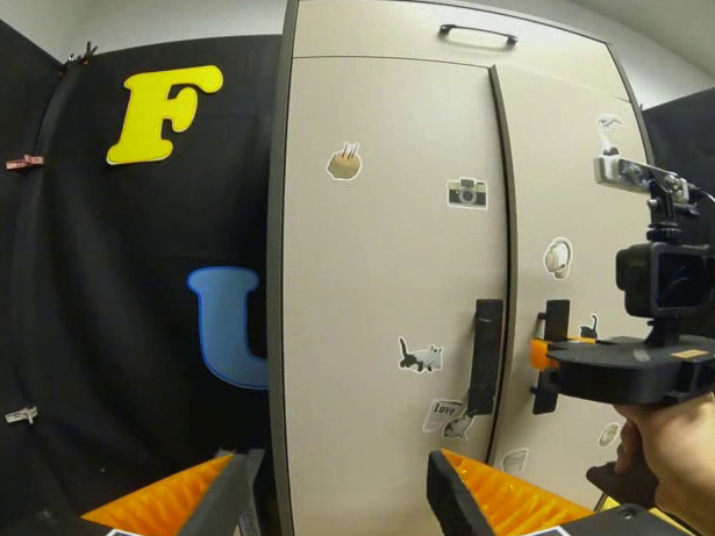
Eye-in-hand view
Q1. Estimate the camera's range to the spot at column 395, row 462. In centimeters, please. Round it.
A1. The spot at column 395, row 462 sits about 40 cm away.

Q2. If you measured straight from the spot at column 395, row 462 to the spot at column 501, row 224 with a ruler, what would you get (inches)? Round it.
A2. Close to 14 in.

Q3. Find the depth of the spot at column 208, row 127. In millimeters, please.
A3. 757 mm, roughly.

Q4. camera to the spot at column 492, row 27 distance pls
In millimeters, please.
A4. Roughly 412 mm from the viewpoint.

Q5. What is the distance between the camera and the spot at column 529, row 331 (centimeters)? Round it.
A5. The camera is 40 cm from the spot at column 529, row 331.

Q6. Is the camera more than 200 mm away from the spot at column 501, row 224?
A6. yes

